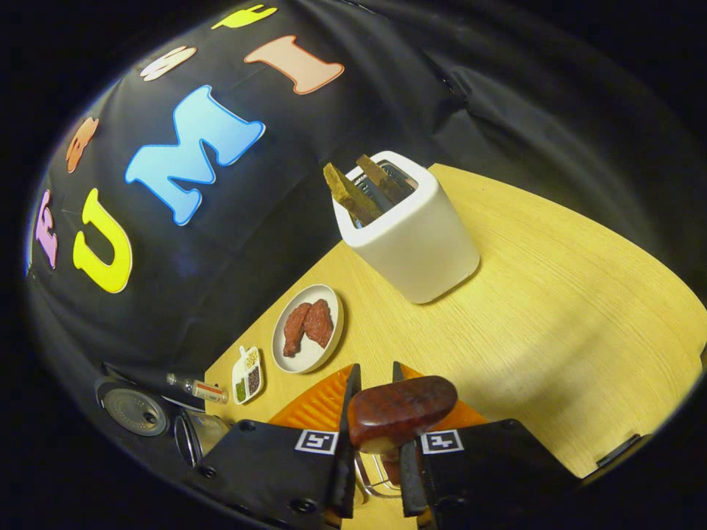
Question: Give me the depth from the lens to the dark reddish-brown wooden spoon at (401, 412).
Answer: Maybe 60 millimetres.

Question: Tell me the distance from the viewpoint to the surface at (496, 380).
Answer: The surface at (496, 380) sits about 188 millimetres away.

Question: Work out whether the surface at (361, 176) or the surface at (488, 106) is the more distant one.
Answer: The surface at (488, 106), it's more distant.

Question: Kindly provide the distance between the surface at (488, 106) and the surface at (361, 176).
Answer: 505 millimetres or so.

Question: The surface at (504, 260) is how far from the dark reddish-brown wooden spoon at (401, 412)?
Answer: 287 millimetres

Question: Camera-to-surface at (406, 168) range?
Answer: Roughly 248 millimetres from the viewpoint.

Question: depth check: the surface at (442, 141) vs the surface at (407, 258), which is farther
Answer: The surface at (442, 141) lies farther out.

